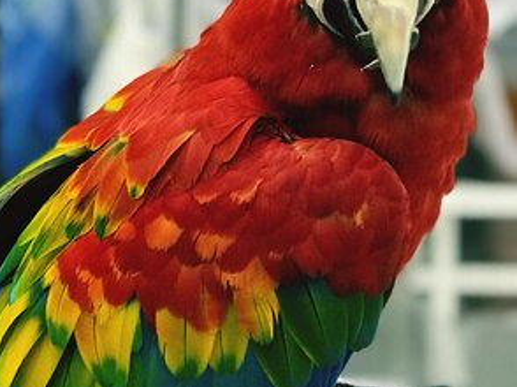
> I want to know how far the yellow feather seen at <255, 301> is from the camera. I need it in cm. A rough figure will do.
79 centimeters
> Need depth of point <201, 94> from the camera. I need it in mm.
814 millimeters
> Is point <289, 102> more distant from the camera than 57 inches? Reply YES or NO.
NO
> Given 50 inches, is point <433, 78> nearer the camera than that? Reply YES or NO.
YES
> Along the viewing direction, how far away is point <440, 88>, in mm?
781 millimeters
